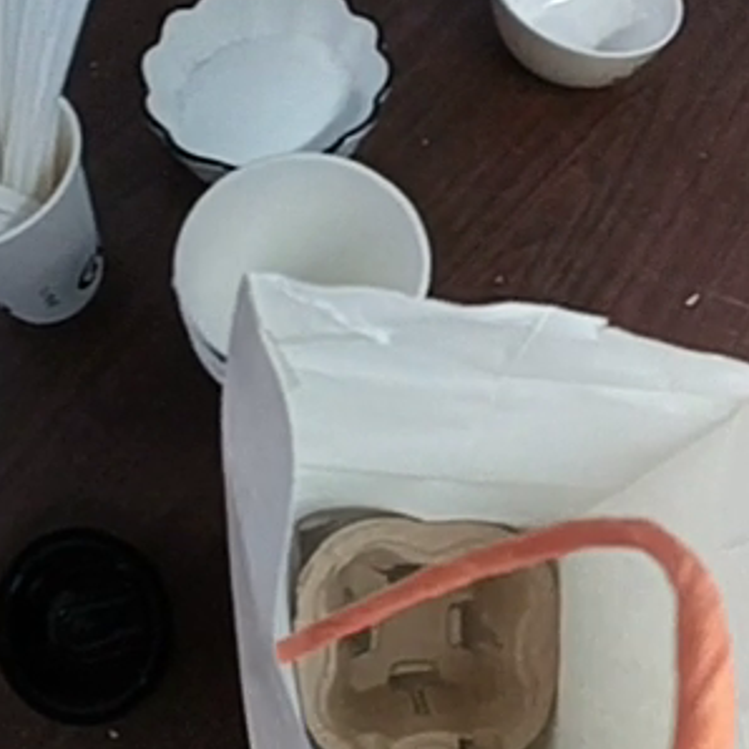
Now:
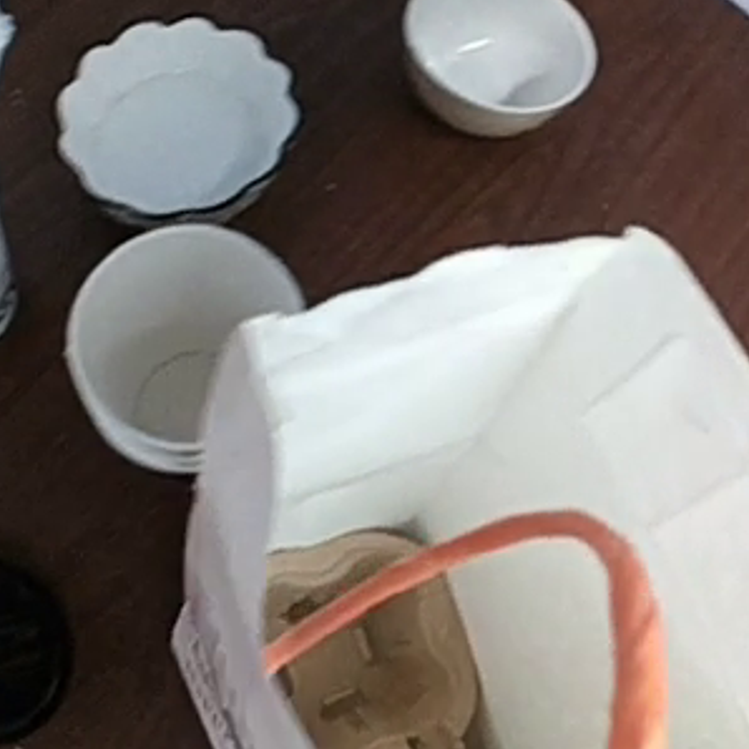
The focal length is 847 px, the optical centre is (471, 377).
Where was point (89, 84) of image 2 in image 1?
[172, 47]
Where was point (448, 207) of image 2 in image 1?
[546, 159]
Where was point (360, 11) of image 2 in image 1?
out of view
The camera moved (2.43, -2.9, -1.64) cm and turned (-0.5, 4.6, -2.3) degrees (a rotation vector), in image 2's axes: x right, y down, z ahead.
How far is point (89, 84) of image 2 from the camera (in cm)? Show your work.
In image 1: (172, 47)
Lens distortion: too large to triangulate
Depth by eye ≈ 43.2 cm
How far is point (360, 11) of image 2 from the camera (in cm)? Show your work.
In image 1: out of view, so can't triangulate
Depth by eye ≈ 54.0 cm
